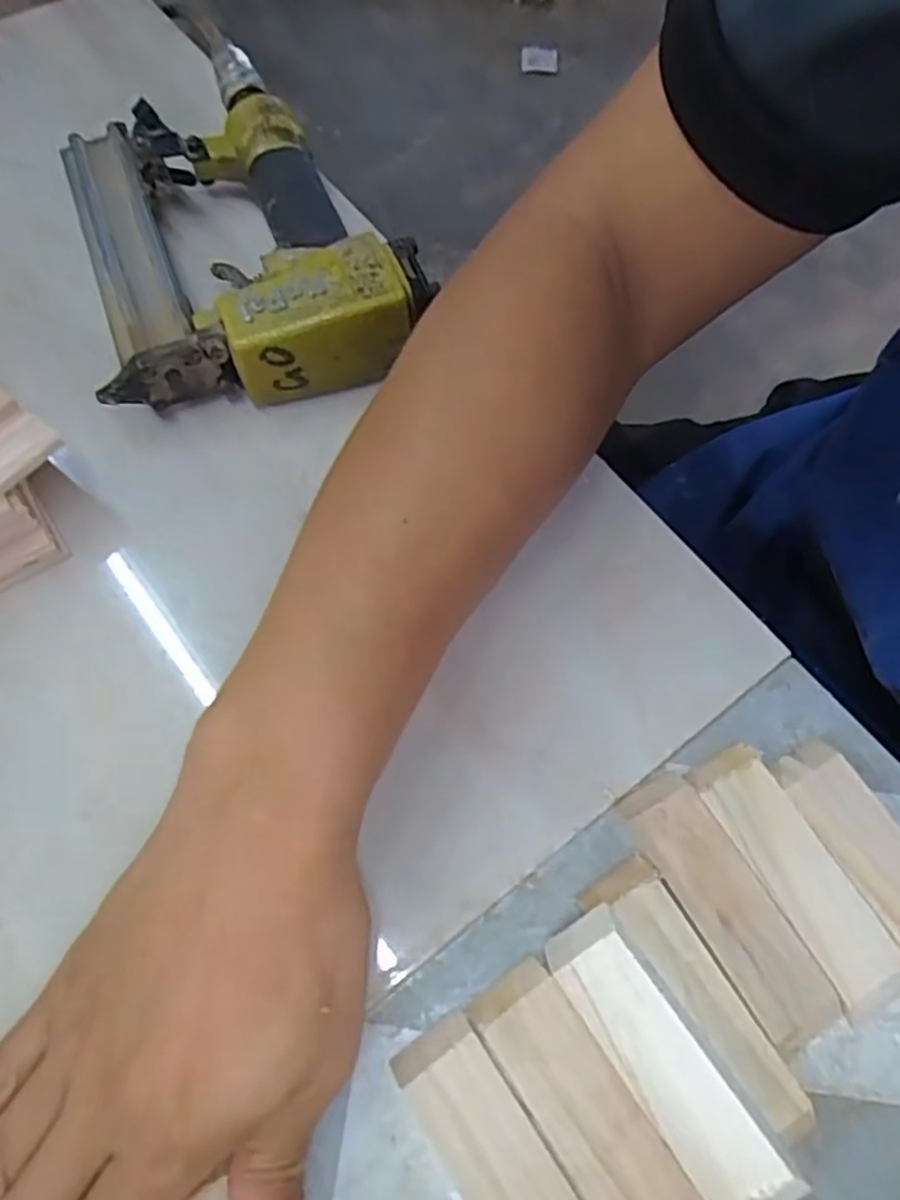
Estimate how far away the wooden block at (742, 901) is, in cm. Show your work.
Edges: (645, 788), (817, 1035)
True size ≈ 11.0 cm
Size in the image = √((817 - 645)² + (1035 - 788)²) = 301 px
Focal length ≈ 720 px
Distance = focal length · true size / size in the image = 720 · 11.0 / 301 = 26.3 cm
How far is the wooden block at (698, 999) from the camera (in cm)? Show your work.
Edges: (606, 876), (813, 1126)
True size ≈ 11.3 cm
Size in the image = √((813 - 606)² + (1126 - 876)²) = 325 px
Distance = focal length · true size / size in the image = 720 · 11.3 / 325 = 25.0 cm
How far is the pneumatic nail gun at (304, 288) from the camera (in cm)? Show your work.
Edges: (205, 25), (205, 399)
True size ≈ 19.2 cm
Size in the image = 399 - 25 = 374 px
Distance = focal length · true size / size in the image = 720 · 19.2 / 374 = 37.0 cm
